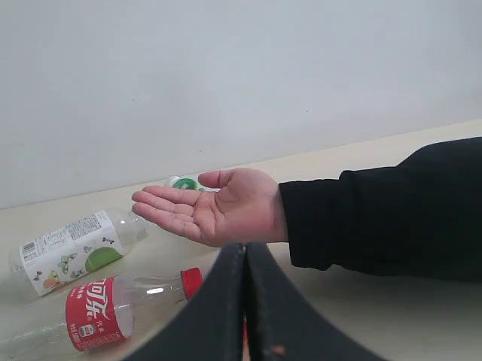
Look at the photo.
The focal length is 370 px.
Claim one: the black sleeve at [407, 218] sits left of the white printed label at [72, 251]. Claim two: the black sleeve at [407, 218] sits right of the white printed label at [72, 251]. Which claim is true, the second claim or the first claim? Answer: The second claim
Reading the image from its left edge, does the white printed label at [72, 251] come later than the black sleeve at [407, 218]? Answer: No
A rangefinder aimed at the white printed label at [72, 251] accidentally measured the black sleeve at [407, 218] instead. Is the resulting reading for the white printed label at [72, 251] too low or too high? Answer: Too low
